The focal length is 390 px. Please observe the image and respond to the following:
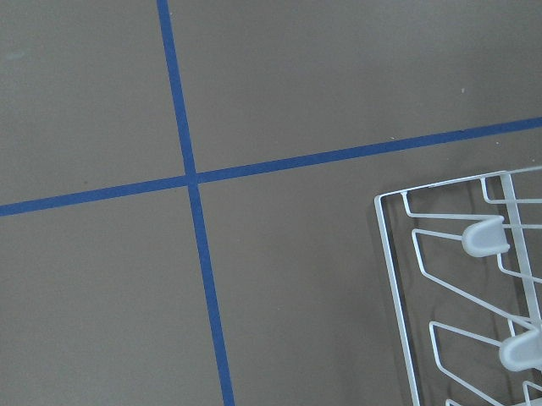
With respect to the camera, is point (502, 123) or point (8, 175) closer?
point (8, 175)

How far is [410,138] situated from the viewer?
15.21 inches

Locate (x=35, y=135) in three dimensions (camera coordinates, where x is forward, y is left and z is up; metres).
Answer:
(0.369, 0.221, 0.065)

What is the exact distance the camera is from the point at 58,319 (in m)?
0.36

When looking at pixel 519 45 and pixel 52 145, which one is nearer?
pixel 52 145

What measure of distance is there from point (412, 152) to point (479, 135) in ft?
0.23

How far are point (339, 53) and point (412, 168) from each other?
134 mm

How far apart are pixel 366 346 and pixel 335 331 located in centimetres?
3.3

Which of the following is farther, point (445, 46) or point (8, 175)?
point (445, 46)

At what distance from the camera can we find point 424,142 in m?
0.39

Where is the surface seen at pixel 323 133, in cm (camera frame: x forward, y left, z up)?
(38.2, -5.1, 7.0)

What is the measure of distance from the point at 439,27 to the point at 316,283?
28.3 centimetres

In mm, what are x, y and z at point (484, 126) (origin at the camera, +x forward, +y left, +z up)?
(391, -213, 78)

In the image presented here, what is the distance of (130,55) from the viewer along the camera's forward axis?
37.6 centimetres

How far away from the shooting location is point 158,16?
37.9 centimetres

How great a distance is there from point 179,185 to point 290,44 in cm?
17.5

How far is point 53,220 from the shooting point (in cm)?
36.7

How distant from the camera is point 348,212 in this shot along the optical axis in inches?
14.98

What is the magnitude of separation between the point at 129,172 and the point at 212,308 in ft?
0.49

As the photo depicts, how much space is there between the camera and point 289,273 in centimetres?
37.6

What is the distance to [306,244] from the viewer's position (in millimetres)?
377
